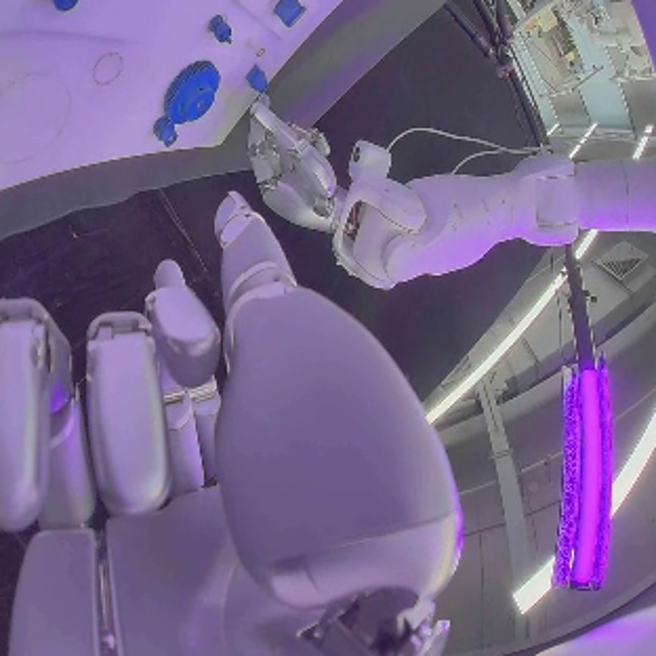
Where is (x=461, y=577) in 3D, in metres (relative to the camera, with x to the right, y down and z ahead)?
(1.382, 1.853, 2.249)

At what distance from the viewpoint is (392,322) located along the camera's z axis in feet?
3.906

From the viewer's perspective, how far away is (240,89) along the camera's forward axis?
0.294 meters

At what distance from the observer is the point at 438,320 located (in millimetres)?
1242

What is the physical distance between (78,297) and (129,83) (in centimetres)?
62.8

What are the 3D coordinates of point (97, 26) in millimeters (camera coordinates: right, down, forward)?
(-115, -137, 83)

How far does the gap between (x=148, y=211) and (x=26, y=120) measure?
31.49 inches

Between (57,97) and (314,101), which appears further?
(314,101)

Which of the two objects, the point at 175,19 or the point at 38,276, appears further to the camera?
the point at 38,276

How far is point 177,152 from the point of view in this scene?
0.301 metres

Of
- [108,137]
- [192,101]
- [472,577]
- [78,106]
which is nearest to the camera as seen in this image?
[78,106]

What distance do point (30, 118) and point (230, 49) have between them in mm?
192

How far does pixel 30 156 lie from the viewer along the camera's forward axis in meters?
0.108

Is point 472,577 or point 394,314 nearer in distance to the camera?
point 394,314

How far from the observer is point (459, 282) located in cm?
121.6

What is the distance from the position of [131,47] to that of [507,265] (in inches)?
59.91

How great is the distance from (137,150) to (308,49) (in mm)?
261

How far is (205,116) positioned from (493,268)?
133.1 centimetres

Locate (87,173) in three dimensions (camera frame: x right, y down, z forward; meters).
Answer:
(-0.216, -0.118, 0.181)

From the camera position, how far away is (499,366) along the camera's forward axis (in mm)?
2654

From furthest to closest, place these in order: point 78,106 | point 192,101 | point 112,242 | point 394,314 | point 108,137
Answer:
1. point 394,314
2. point 112,242
3. point 192,101
4. point 108,137
5. point 78,106

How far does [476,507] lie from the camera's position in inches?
95.66

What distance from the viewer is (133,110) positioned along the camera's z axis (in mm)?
174
